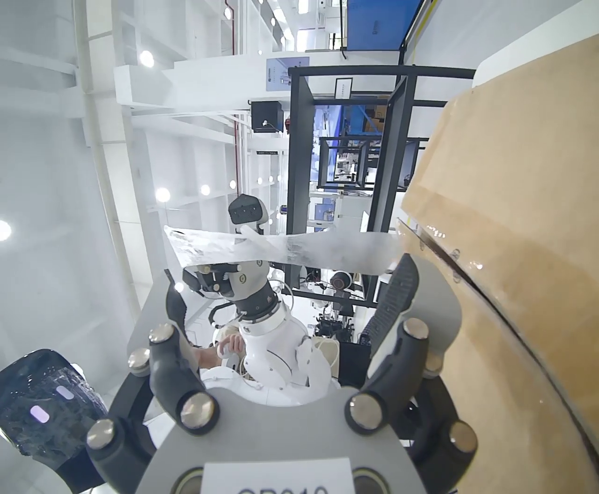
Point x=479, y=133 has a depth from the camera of 15 cm.
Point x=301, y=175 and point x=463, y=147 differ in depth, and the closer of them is point x=463, y=147.
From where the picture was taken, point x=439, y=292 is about 8 cm away.
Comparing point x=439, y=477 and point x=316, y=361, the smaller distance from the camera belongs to point x=439, y=477.
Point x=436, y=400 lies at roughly 7 cm from the camera.
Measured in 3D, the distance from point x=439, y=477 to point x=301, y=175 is 88 cm.
